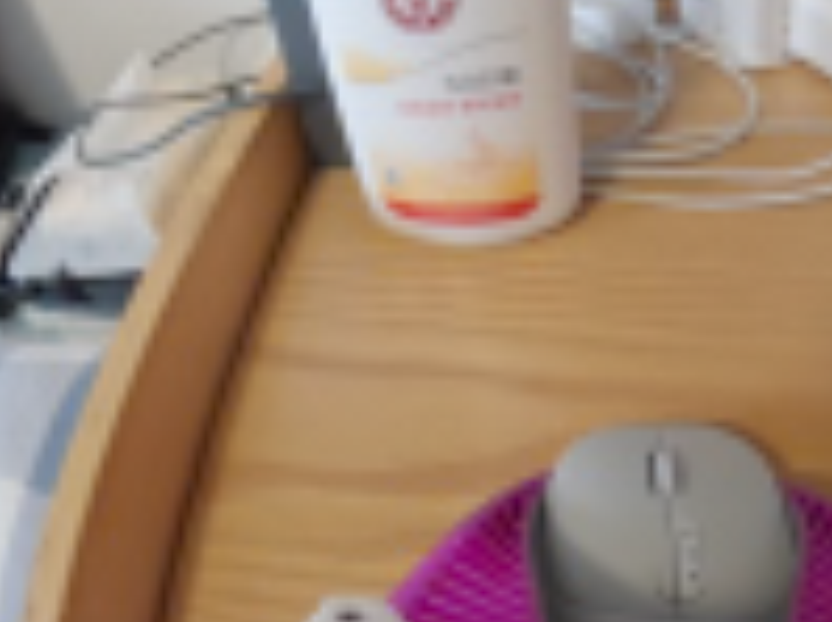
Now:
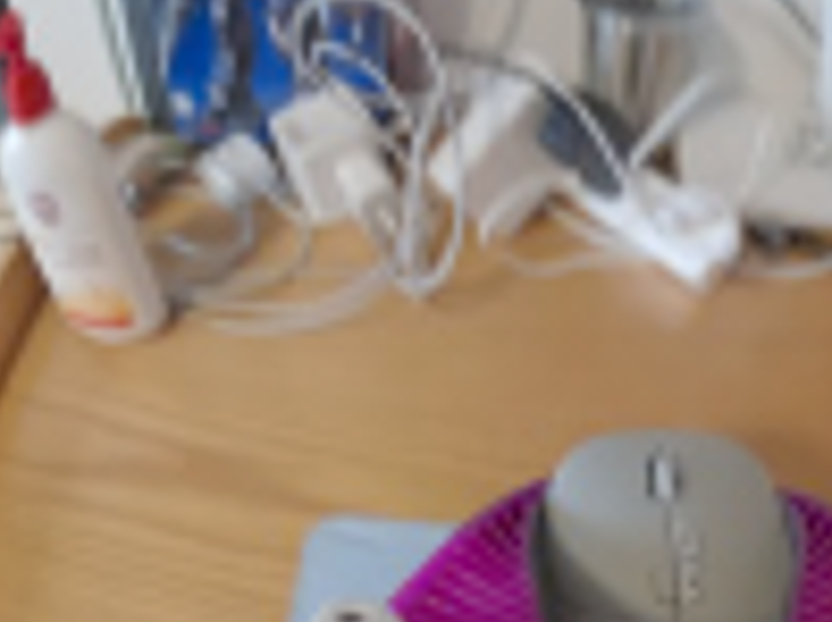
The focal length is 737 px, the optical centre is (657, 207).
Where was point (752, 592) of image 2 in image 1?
moved
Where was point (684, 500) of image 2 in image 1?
moved
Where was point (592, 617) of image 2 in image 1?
moved
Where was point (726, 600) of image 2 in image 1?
moved
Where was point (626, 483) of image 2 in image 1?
moved
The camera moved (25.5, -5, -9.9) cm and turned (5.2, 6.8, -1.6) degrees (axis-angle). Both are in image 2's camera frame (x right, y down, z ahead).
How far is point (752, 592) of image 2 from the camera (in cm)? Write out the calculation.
Same point in image 1: it moved, so can't triangulate
Depth by eye ≈ 11.4 cm
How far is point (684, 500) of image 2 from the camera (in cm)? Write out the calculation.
Same point in image 1: it moved, so can't triangulate
Depth by eye ≈ 12.8 cm
